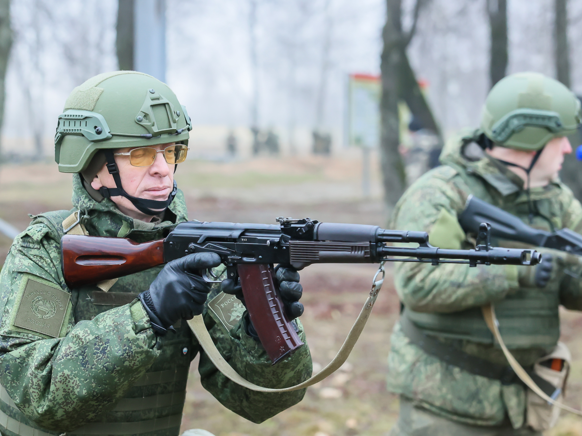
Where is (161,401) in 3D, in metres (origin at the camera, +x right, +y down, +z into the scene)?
(-0.50, 0.71, 2.37)

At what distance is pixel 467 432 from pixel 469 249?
1110 mm

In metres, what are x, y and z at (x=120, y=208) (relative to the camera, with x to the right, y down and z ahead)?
(-0.68, -0.04, 2.45)

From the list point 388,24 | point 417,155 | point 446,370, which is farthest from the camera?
point 417,155

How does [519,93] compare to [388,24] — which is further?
[388,24]

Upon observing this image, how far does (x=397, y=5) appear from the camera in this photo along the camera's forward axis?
37.7ft

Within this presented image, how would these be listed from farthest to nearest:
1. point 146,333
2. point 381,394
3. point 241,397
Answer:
point 381,394 → point 241,397 → point 146,333

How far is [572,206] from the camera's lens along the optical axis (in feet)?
12.4

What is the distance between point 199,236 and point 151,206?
0.72 feet

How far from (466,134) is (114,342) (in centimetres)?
262

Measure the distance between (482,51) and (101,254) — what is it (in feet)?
162

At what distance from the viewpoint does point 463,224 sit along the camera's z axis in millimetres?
3431

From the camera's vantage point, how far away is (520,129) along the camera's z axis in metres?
3.54

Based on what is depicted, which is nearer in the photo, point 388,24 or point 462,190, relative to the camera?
point 462,190

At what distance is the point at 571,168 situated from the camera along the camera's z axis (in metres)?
11.5

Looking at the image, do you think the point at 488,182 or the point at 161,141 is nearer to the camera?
the point at 161,141

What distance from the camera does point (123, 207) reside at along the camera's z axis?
2446 mm

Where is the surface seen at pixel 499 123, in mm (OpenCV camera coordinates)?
(1223, -556, 3622)

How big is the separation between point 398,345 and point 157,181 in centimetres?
197

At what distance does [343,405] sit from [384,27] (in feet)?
26.7

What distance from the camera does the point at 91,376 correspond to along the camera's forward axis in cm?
200

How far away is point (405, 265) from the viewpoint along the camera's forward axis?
3.43 m

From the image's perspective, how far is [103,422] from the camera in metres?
2.27
